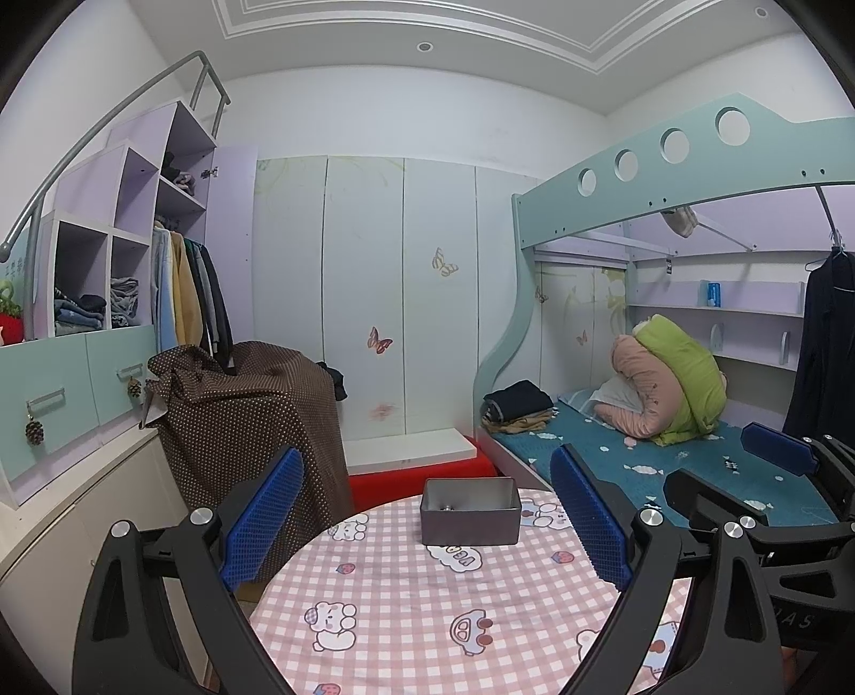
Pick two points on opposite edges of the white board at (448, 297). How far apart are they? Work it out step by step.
Real size ~ 39.1 cm
Endpoints: (403, 297), (476, 297)
Size in the image = 476 - 403 = 73 px
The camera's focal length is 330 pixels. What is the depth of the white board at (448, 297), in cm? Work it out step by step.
Distance from the camera = focal length * real size / size in the image = 330 * 39.1 / 73 = 176.8 cm
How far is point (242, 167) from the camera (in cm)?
126.1
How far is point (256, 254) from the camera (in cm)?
142.9
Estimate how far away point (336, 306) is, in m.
1.571
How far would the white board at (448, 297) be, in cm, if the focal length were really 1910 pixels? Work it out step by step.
Distance from the camera = focal length * real size / size in the image = 1910 * 39.1 / 73 = 1023.0 cm
